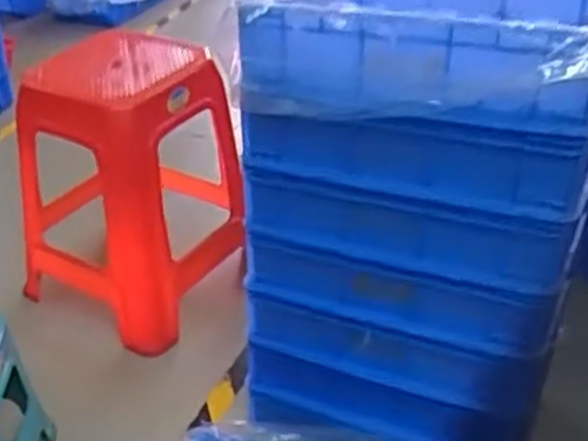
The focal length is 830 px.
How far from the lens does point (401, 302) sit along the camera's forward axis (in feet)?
3.647

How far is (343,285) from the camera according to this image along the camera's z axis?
114.1cm

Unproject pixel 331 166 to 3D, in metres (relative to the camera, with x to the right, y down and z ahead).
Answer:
(0.041, -0.065, 1.059)

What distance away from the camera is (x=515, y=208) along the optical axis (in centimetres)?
96.6

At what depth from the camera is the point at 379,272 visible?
110.9cm

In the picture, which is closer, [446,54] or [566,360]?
[446,54]

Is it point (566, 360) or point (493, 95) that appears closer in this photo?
point (493, 95)

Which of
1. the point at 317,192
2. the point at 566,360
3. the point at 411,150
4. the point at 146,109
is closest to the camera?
the point at 411,150

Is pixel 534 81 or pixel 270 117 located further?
pixel 270 117

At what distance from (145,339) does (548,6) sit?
0.830m

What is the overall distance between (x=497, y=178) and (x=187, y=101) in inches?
27.15

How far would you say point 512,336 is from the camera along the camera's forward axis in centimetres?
105.9

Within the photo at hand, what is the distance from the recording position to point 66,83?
1.546 meters

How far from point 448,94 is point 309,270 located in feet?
1.120

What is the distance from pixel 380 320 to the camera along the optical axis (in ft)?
3.721

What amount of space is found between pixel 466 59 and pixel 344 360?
0.444 meters

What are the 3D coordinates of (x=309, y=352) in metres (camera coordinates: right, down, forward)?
(0.020, 0.189, 1.206)

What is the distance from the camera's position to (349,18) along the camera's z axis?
0.976m

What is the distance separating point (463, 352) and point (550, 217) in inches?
8.87

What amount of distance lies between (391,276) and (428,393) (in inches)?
7.05

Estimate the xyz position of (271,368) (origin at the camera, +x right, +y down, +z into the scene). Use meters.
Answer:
(-0.034, 0.224, 1.259)

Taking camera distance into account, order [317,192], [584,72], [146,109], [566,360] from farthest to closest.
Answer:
[146,109] → [566,360] → [317,192] → [584,72]

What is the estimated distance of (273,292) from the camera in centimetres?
119.5
